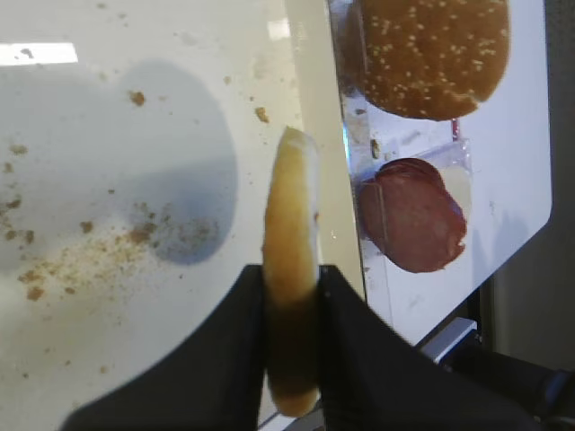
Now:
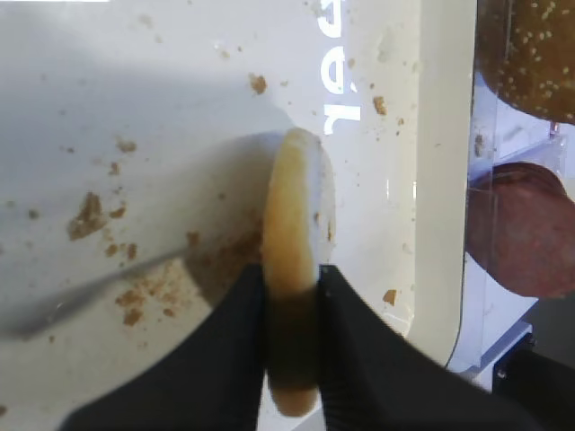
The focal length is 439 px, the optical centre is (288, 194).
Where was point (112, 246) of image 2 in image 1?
[11, 232]
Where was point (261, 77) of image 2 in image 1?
[140, 93]
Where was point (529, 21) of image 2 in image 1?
[374, 38]
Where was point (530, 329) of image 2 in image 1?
[475, 326]
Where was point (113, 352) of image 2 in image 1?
[19, 323]
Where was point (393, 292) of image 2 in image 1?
hidden
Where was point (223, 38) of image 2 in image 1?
[100, 63]
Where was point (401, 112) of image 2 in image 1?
[285, 120]
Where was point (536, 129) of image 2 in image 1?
[436, 134]
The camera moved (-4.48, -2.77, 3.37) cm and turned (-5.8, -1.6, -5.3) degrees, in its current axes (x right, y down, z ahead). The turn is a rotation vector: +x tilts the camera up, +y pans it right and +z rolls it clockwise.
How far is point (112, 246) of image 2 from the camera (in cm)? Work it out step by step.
In image 1: (11, 232)
Lens distortion: small
Without the rotation = (11, 232) rotated by (5.8, 1.6, 5.3) degrees = (28, 163)
Parallax in x = 28 - 112 = -84 px
Pixels from centre = 28 - 288 = -260 px
Depth = (focal length * move right - pixels from centre * move ahead) / parallax = (439 * (-4.48) - (-260) * 3.37) / (-84) = (-1966.72 - (-876.2)) / (-84) = -1090.52 / (-84) = 13.0 cm
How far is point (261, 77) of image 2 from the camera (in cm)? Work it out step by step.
In image 1: (140, 93)
Lens distortion: small
Without the rotation = (140, 93) rotated by (5.8, 1.6, 5.3) degrees = (161, 33)
Parallax in x = 161 - 261 = -100 px
Pixels from centre = 161 - 288 = -127 px
Depth = (focal length * move right - pixels from centre * move ahead) / parallax = (439 * (-4.48) - (-127) * 3.37) / (-100) = (-1966.72 - (-427.99)) / (-100) = -1538.73 / (-100) = 15.4 cm
